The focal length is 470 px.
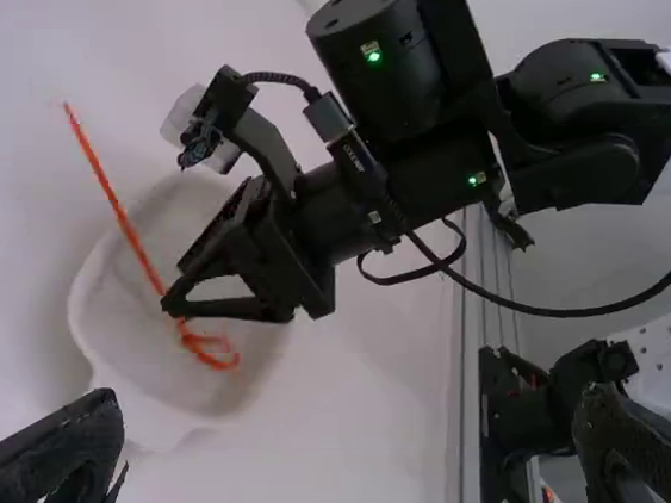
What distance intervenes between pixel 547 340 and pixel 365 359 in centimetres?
86.6

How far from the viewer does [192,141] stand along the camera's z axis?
0.232 m

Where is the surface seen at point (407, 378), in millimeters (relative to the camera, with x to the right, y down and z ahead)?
(78, 139, 511)

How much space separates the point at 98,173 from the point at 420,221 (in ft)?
0.846

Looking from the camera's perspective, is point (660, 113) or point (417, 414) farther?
point (417, 414)

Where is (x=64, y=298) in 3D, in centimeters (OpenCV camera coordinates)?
(-17.3, 3.0, 30.0)

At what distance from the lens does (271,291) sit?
0.259m

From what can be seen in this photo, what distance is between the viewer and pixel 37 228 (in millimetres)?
309

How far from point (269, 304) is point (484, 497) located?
0.325 metres

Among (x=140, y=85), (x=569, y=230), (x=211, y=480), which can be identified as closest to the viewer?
(x=211, y=480)

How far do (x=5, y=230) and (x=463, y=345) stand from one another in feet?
1.646

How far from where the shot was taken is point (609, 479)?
0.272 feet

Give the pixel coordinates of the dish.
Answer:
[145,386]

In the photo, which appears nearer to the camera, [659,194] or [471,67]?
[471,67]

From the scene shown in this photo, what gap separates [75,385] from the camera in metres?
0.280

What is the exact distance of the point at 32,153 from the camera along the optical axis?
332mm

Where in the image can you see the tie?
(134, 238)

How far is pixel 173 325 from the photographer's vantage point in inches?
13.46

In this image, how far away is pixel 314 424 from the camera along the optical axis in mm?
391
